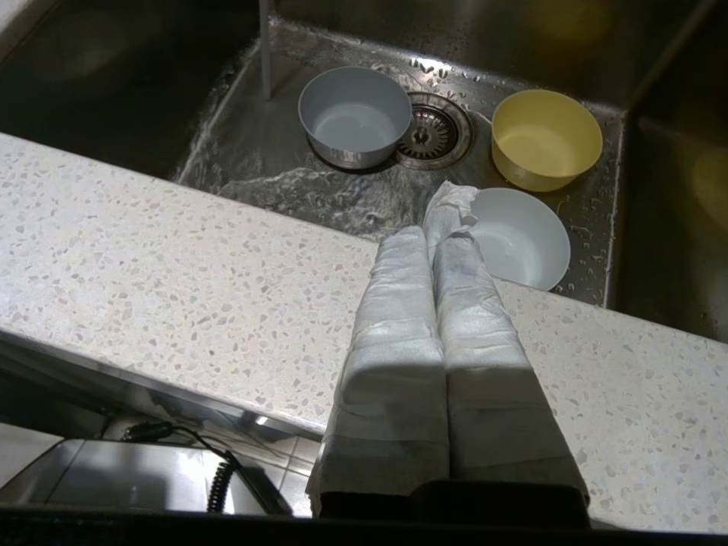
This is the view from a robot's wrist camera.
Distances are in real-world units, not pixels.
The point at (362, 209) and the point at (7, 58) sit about three hundred six millimetres from each other.
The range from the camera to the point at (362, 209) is five hundred eleven millimetres.
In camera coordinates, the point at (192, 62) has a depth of five hundred three millimetres.
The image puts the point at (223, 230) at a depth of two hundred fifty millimetres.
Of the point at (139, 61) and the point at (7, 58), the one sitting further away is the point at (139, 61).
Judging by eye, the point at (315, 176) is five hundred twenty-eight millimetres from the camera.
